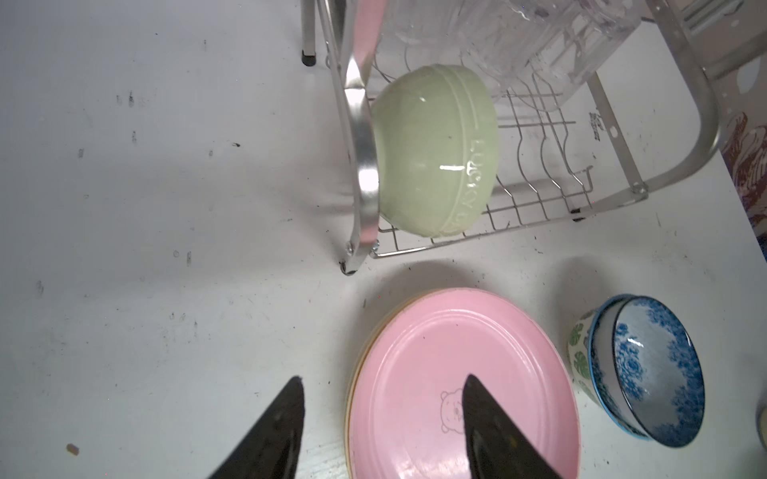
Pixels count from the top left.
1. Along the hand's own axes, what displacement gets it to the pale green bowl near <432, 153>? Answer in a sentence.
Head 1.2 inches to the right, 2.2 inches up and 3.8 inches forward.
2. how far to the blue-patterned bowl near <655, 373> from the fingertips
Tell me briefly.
approx 13.9 inches
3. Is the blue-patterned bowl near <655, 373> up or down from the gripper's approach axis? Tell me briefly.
Move the gripper down.
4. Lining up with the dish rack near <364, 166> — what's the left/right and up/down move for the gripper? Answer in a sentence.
0.3 inches to the left and 2.2 inches up should do it.
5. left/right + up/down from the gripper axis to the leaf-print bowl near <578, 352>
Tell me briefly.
You'd move 7.7 inches to the right and 5.1 inches down.
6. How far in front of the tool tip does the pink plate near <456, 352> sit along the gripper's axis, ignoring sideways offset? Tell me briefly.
About 4.6 inches along the axis.
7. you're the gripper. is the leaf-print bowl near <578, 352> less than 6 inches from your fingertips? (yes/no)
no
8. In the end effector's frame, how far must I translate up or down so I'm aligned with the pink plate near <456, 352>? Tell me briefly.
Go 4.7 inches down.
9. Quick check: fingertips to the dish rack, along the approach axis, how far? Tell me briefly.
The dish rack is 2.9 inches ahead.
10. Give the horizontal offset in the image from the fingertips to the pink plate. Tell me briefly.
Probably 2.8 inches to the right.
